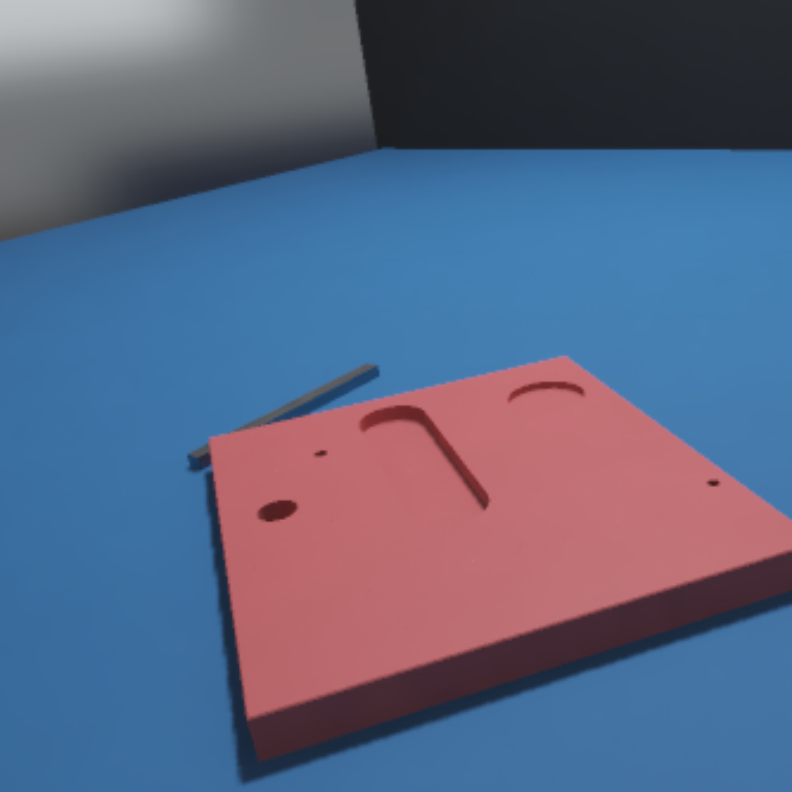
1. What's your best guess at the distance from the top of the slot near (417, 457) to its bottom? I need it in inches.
0.3
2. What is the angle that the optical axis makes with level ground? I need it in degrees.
22
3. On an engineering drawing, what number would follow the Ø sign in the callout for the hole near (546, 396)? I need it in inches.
1.4
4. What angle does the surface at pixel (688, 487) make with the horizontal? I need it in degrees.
0
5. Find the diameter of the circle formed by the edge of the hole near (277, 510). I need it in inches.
0.6
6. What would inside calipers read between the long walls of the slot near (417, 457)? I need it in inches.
1.2
